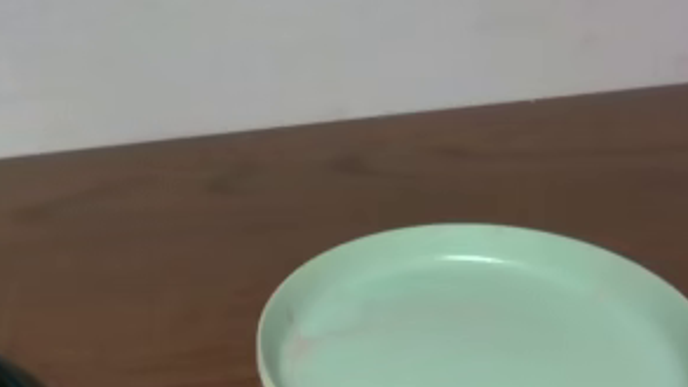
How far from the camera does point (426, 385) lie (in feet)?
1.162

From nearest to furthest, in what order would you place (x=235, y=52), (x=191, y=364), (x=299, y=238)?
(x=191, y=364)
(x=299, y=238)
(x=235, y=52)

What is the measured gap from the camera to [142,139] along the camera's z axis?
1.993ft

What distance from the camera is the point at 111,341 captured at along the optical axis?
0.385 meters

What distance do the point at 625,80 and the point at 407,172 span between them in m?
0.229

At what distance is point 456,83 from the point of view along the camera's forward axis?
0.645 metres

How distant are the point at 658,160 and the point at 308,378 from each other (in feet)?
1.056

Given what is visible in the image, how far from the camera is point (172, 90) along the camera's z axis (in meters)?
0.595

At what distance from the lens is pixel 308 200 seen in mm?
521

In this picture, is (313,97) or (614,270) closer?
(614,270)

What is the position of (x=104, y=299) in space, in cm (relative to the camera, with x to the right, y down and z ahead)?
(-13.7, 6.1, 42.0)

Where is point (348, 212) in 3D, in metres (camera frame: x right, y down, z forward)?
(0.001, 0.012, 0.504)

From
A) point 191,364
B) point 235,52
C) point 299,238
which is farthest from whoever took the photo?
point 235,52

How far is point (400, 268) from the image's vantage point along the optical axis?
16.53 inches

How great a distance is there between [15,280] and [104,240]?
65mm

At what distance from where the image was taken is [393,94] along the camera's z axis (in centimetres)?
63.8

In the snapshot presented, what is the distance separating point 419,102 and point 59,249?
12.51 inches

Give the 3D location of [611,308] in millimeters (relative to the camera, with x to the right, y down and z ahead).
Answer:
(122, 55, 387)

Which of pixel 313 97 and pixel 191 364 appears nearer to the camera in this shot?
pixel 191 364

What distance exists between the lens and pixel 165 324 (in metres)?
0.398

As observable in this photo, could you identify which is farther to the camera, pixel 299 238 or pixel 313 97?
pixel 313 97

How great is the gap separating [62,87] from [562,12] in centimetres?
39.0

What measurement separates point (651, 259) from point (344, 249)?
0.169 m
